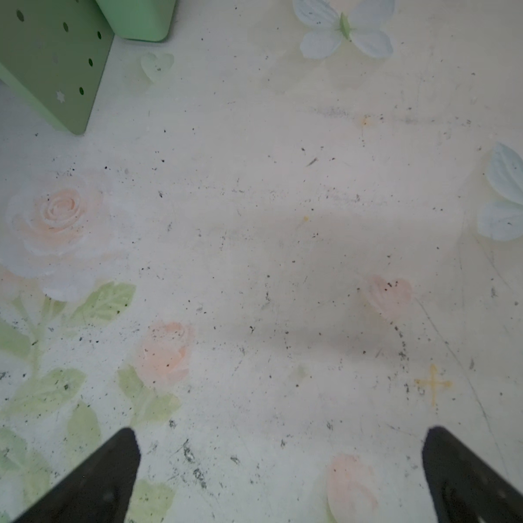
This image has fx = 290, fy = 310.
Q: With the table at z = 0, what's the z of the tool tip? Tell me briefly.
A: The tips are 12.3 centimetres up.
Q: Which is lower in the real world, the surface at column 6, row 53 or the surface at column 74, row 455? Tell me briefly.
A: The surface at column 74, row 455 is lower.
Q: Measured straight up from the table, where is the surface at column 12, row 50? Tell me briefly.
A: It's 7.2 centimetres up.
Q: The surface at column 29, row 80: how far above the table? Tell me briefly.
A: Its height is 5.7 centimetres.
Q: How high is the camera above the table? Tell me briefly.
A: It's 22.7 centimetres up.
